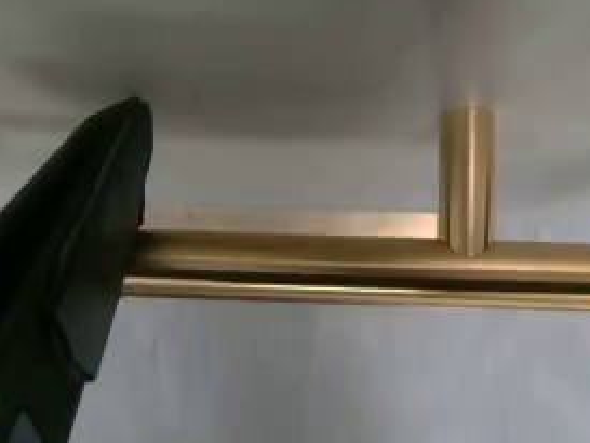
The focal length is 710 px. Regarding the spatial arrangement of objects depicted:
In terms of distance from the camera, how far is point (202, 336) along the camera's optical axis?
1.677ft

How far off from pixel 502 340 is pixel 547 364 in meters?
0.04

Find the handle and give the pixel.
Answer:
[249,260]

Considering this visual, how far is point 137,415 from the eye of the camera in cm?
51.1

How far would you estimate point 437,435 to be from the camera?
489mm

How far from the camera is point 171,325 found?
514 millimetres

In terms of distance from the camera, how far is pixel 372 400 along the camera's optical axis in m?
0.50

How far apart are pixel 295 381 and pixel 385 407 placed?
0.213ft

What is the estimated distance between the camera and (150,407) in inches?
20.11

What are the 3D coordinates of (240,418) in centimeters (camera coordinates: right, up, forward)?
(-3.5, -13.3, 50.4)

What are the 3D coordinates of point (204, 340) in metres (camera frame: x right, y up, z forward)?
(-0.061, -0.081, 0.511)

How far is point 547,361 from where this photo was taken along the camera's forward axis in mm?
486

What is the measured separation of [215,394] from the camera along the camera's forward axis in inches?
19.96
